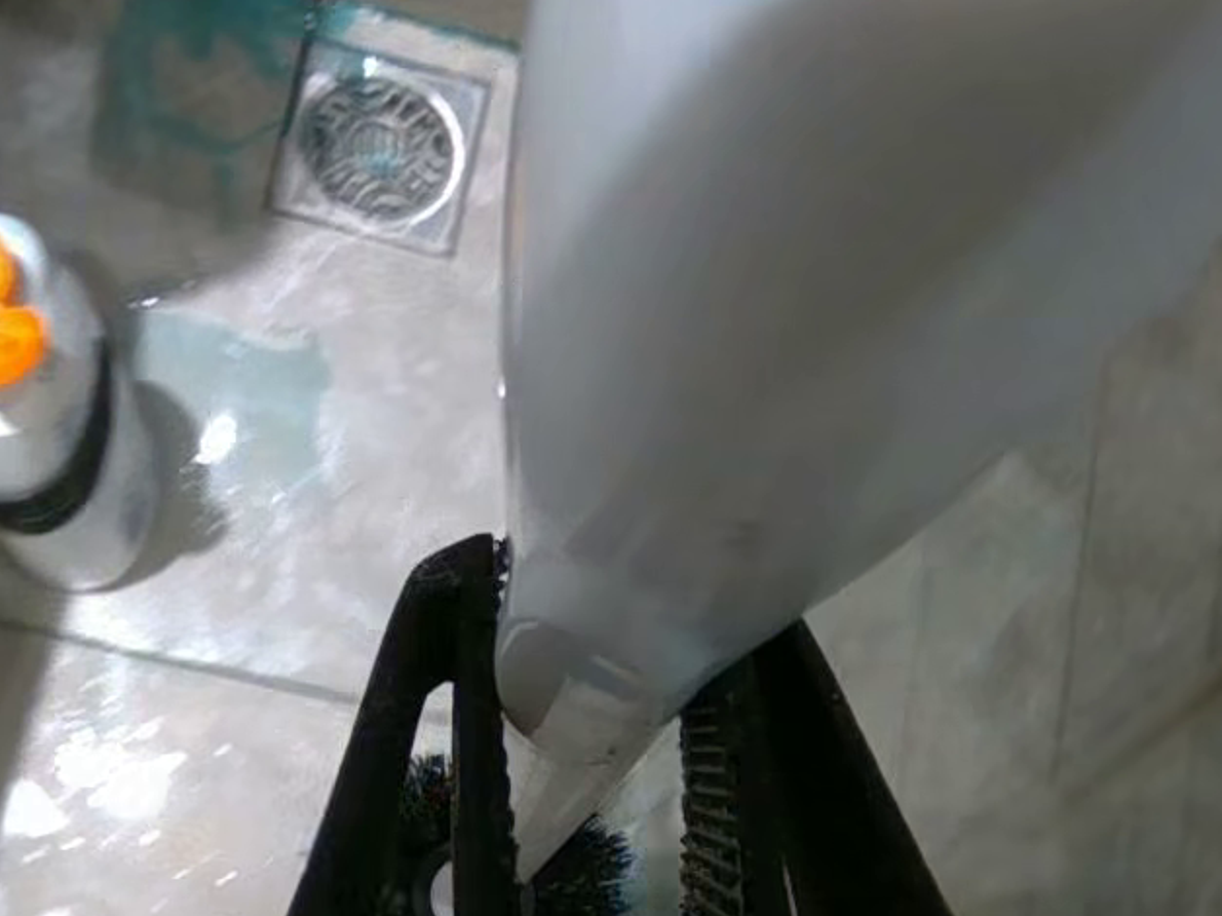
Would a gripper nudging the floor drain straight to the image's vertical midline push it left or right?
right

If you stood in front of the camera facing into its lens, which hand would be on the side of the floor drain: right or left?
right

